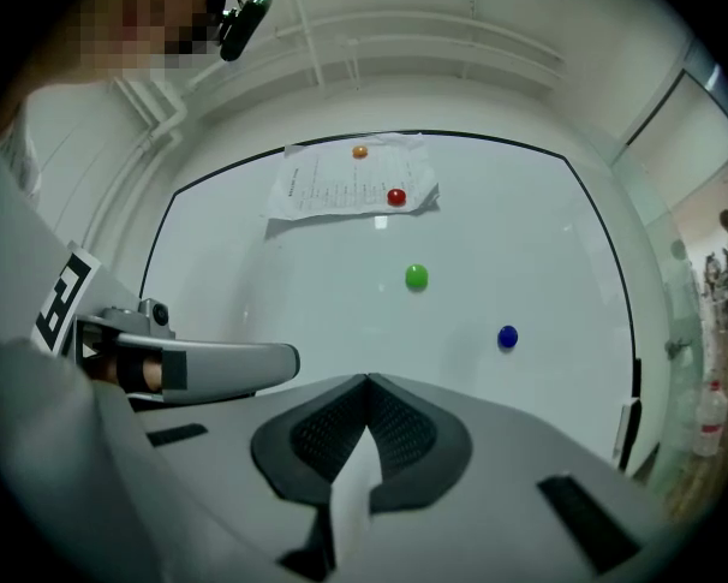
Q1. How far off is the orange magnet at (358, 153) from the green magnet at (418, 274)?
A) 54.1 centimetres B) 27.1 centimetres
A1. B)

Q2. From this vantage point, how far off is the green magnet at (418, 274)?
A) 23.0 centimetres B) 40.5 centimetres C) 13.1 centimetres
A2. A)

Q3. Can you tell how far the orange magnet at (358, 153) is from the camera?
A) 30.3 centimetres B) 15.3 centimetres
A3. A)

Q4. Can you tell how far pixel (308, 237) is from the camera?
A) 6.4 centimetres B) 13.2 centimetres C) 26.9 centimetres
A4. C)

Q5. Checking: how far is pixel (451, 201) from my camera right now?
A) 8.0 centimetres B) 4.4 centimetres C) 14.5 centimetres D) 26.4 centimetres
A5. D)

